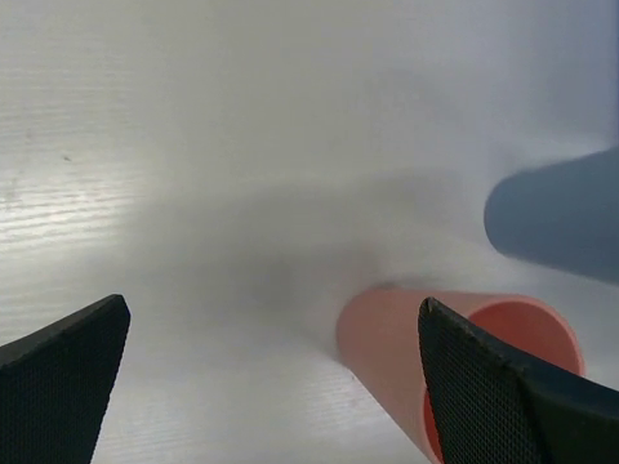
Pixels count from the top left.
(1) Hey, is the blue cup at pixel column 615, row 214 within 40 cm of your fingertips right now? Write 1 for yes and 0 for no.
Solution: 1
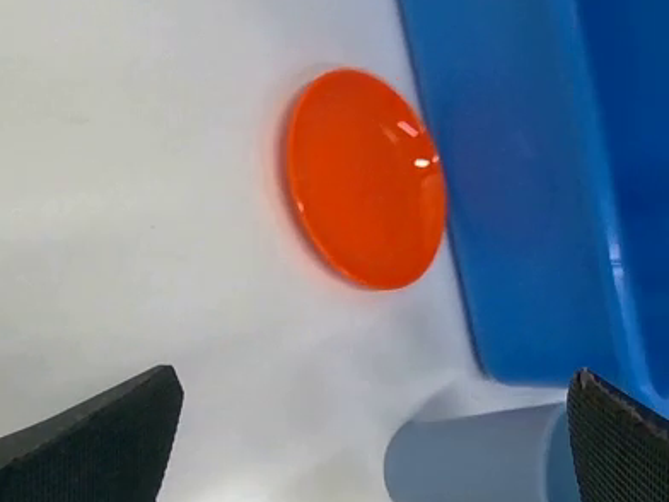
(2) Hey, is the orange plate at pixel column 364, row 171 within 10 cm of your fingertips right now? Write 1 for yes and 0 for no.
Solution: 0
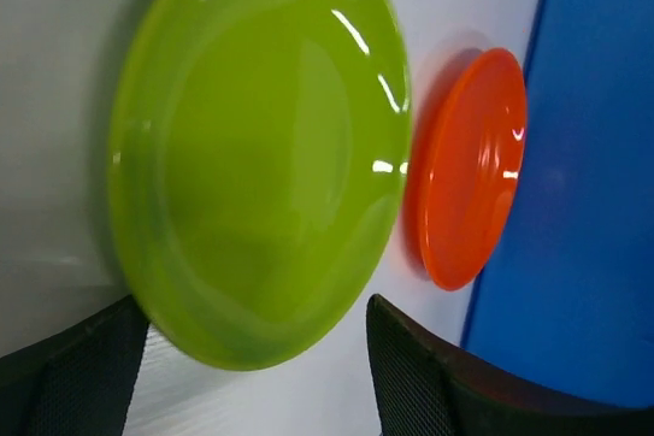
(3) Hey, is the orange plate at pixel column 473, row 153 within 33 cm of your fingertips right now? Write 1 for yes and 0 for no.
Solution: 1
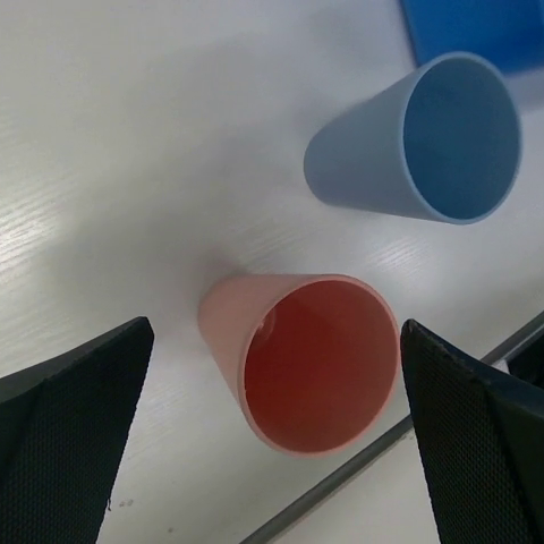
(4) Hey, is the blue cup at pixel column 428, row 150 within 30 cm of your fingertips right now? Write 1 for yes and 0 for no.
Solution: 1
